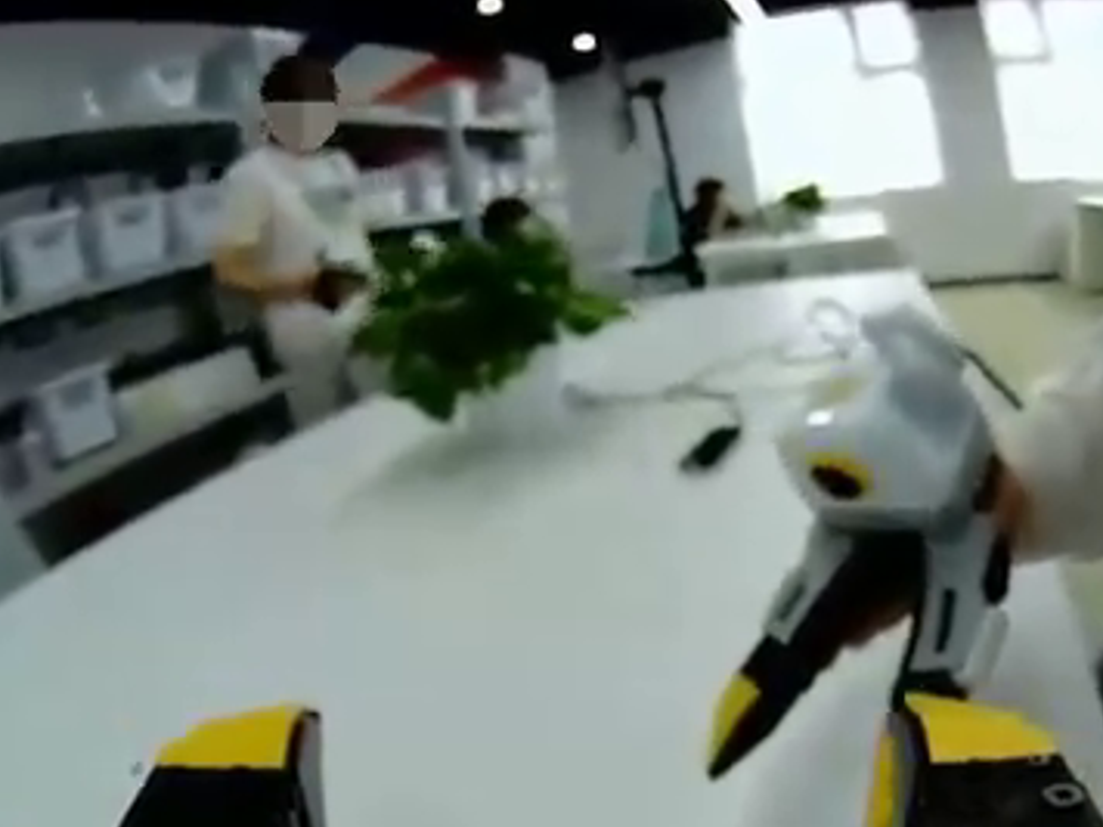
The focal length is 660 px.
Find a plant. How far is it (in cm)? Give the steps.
Location: (463, 314)
Endpoints: (378, 358), (564, 247)
Size in the image = sqrt((564 - 378)^2 + (358 - 247)^2) = 217 px
Physical size: about 27.9 cm
Distance from the camera = focal length * physical size / size in the image = 660 * 27.9 / 217 = 84.9 cm
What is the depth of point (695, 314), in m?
1.502
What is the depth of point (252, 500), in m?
0.859
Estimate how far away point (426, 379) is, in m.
0.818
